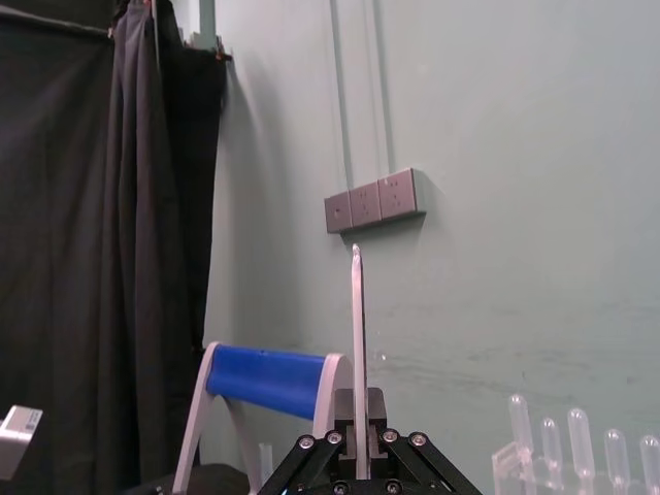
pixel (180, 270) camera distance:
40.4 inches
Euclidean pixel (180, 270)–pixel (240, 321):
14.8 inches
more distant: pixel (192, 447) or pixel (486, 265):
Pixel (486, 265)
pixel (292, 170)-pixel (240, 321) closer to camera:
Pixel (292, 170)
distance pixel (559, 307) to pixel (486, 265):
5.4 inches
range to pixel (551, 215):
25.0 inches
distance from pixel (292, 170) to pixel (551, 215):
27.6 inches
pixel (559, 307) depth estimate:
24.5 inches
